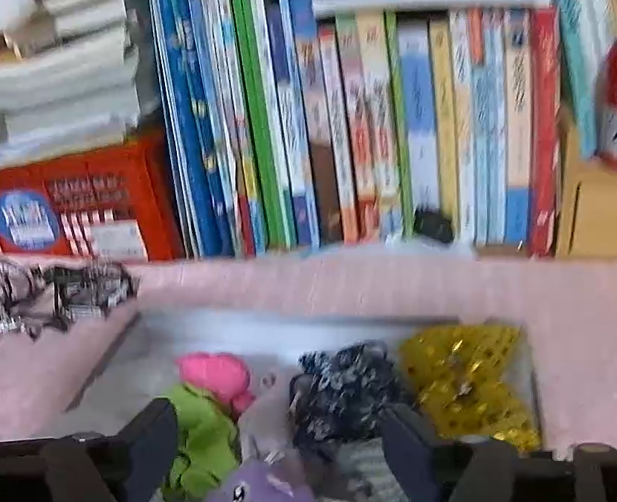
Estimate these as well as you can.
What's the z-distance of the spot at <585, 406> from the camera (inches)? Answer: 13 inches.
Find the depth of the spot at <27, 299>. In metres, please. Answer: 0.50 metres.
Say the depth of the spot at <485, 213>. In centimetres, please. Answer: 51 centimetres.
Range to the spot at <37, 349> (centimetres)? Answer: 45 centimetres.
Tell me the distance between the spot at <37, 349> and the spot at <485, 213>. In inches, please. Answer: 17 inches.
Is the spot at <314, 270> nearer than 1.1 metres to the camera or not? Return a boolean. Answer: True
